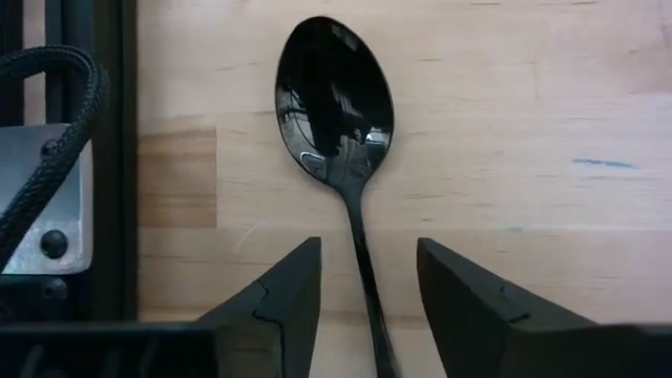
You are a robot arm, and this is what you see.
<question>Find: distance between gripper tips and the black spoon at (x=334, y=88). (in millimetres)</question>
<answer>About 53 millimetres</answer>
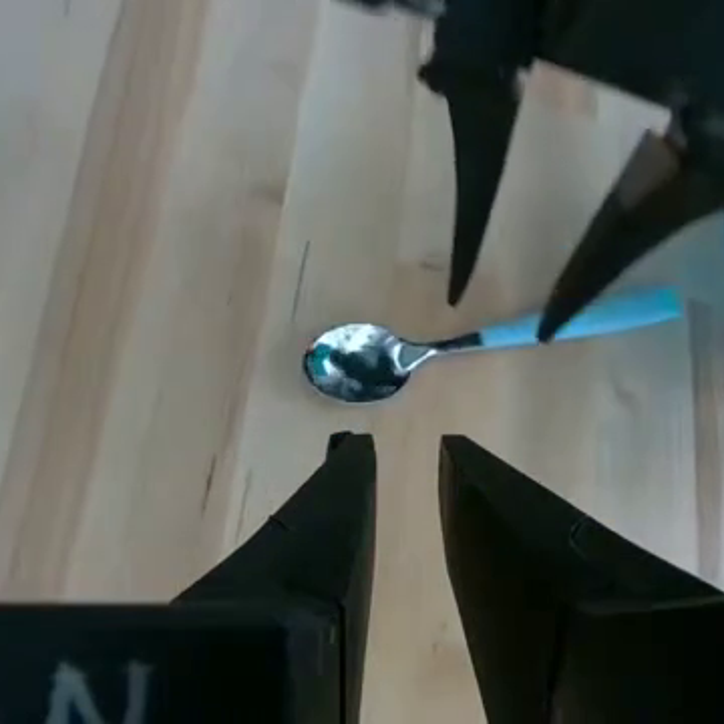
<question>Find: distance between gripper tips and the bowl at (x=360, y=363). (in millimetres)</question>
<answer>About 122 millimetres</answer>
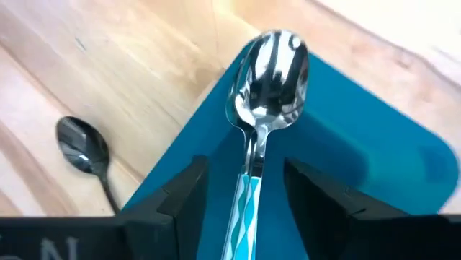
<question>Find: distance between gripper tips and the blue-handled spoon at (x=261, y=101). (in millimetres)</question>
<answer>About 38 millimetres</answer>
